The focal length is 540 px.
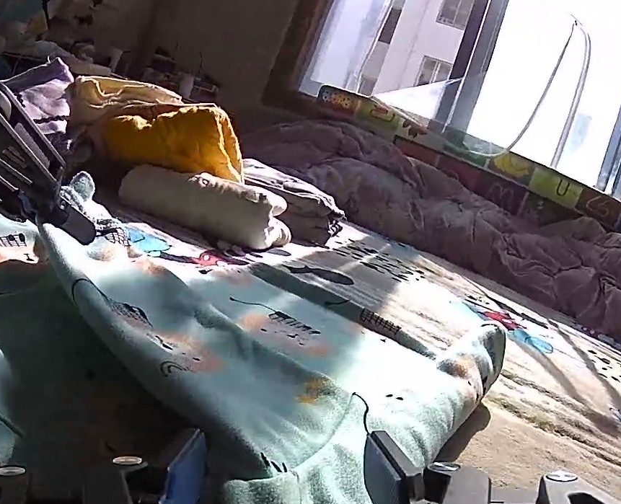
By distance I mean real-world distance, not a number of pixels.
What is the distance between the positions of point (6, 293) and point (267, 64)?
2.074m

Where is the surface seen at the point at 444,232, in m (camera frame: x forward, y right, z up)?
(1.584, 0.403, 0.063)

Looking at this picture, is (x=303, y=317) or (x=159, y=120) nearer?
(x=303, y=317)

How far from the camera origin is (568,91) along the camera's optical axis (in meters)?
1.769

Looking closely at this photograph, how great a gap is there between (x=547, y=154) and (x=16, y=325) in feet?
6.241

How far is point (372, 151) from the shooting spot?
6.076 feet

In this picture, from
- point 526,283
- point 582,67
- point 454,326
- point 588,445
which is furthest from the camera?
point 582,67

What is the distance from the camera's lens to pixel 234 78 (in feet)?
7.308

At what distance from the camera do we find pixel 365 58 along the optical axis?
6.848ft

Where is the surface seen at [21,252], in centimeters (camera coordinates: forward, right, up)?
(35.1, -20.9, 0.5)

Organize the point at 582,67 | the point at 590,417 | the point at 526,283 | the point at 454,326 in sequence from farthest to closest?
the point at 582,67 → the point at 526,283 → the point at 454,326 → the point at 590,417

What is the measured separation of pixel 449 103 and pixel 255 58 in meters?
0.836

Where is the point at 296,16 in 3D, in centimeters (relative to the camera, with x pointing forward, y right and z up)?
(213.6, -5.2, 100.8)

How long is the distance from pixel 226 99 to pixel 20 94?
1678 mm

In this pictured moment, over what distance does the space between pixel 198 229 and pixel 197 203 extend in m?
0.033

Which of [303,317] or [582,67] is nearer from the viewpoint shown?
[303,317]

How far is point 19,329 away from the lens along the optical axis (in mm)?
241

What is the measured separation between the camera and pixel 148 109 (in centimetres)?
74.7

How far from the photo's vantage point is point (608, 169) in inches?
71.05

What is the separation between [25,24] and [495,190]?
5.773 ft

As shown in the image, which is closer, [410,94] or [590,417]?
[590,417]

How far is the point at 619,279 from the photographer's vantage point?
1.426m

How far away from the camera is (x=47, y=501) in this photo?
0.244 ft
